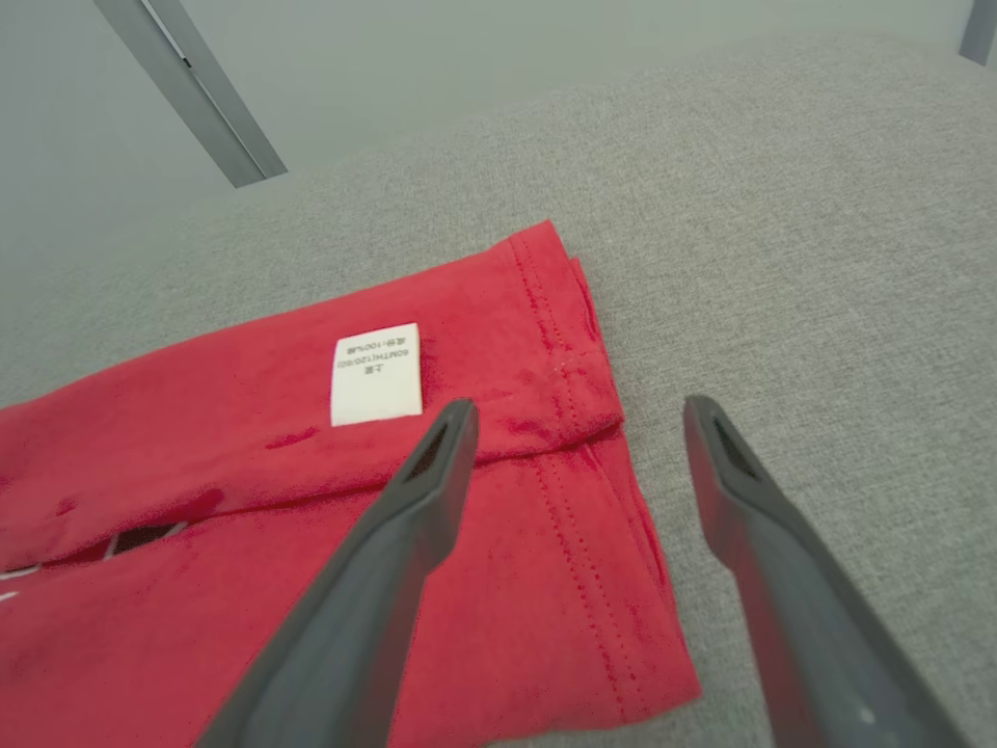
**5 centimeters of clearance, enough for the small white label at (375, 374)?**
yes

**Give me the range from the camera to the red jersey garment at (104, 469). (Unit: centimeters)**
16.0 centimeters

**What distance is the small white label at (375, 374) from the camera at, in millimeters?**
155 millimeters

